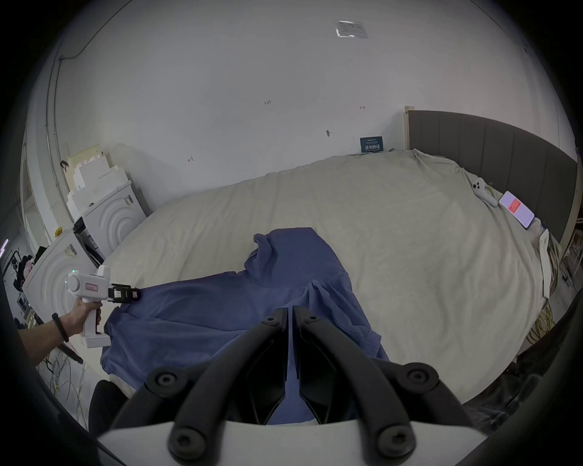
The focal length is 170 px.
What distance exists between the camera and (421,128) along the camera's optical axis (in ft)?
2.410

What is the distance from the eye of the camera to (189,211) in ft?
2.645

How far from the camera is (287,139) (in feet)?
3.359

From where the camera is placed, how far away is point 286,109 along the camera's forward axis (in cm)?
91.3

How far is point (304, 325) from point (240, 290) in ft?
0.880

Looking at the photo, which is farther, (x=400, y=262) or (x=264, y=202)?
(x=264, y=202)

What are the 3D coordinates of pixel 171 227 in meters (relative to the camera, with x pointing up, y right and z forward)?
(0.027, -0.564, 0.684)

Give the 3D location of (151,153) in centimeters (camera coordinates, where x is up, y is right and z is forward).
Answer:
(63.3, -112.0, 97.6)

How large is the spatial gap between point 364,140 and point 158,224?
4.634 ft

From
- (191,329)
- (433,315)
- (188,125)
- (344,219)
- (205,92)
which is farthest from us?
(188,125)

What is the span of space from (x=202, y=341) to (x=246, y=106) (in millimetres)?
1200

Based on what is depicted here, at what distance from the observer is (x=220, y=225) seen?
0.572 meters

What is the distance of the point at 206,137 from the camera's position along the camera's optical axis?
3.205 ft

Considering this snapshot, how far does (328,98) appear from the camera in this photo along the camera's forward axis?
87.0 cm

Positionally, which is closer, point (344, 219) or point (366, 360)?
point (366, 360)

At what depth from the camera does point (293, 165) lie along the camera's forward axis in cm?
112.2

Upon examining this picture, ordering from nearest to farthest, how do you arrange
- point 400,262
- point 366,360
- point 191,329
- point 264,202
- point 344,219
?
point 366,360, point 191,329, point 400,262, point 344,219, point 264,202

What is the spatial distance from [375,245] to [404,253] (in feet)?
0.218

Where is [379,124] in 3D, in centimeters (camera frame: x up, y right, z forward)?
(76.2, 61.2, 95.2)

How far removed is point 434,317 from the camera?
7.41 inches

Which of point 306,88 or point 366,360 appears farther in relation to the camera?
point 306,88

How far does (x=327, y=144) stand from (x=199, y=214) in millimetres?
901

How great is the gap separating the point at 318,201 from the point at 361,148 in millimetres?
810
